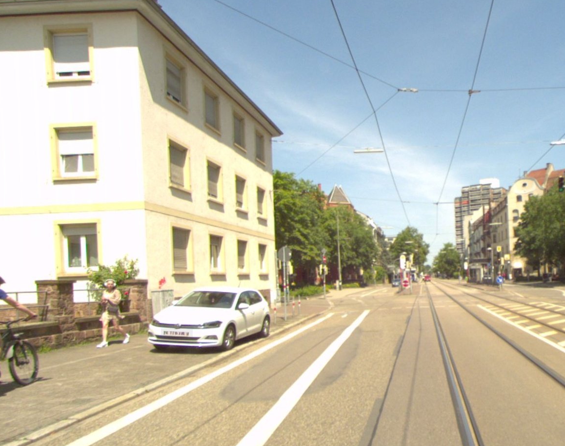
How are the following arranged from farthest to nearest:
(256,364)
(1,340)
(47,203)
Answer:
1. (47,203)
2. (256,364)
3. (1,340)

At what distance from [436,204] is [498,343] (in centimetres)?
1561

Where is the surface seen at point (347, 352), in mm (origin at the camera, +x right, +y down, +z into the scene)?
(1455, 2891, 9778)

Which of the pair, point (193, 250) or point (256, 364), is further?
point (193, 250)

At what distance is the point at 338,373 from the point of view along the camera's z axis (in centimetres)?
767

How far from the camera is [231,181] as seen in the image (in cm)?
2191

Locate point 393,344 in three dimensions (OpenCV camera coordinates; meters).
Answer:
(2.70, 2.95, 10.40)

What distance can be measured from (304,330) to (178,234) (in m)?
5.67

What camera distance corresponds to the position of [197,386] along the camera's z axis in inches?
323

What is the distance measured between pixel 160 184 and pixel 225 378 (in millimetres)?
9523

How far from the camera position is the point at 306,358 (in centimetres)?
932

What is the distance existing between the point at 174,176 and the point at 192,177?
2.97ft

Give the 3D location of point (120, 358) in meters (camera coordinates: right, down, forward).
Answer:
(-3.48, 3.13, 11.30)

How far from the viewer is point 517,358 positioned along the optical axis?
7.08 meters

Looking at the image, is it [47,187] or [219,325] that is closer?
[219,325]

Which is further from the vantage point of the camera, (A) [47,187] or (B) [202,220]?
(B) [202,220]

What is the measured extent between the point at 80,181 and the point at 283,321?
8050 millimetres

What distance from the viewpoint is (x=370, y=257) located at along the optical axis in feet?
236

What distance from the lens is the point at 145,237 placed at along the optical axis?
15.6 metres

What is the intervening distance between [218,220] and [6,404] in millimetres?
13182

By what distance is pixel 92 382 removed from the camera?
342 inches

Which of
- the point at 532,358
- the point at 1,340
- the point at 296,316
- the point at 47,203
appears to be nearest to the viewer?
the point at 532,358

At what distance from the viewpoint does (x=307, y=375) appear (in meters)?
7.69
